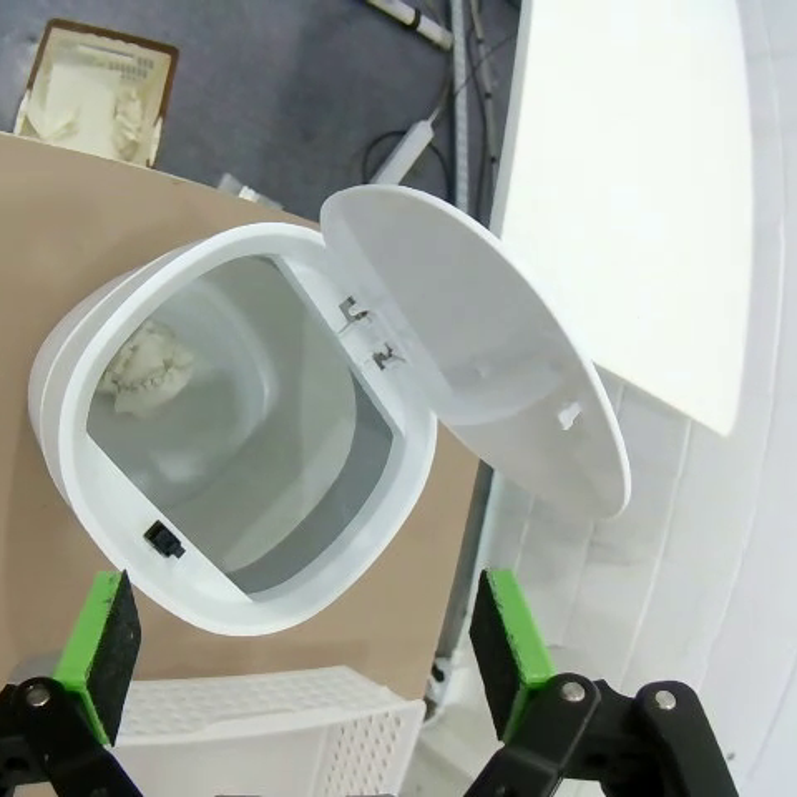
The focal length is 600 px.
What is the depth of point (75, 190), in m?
0.27
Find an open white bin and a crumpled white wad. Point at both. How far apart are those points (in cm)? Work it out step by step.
Open white bin: pixel (228, 457), depth ≈ 33.8 cm
Crumpled white wad: pixel (156, 371), depth ≈ 30.9 cm
Offset across the image ≈ 5.8 cm
Depth offset = 33.8 − 30.9 = 2.9 cm
Total distance = √(offset across the image² + depth offset²) = √(5.8² + 2.9²) = 6.5 cm
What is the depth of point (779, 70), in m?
0.95
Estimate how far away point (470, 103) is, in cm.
154.5
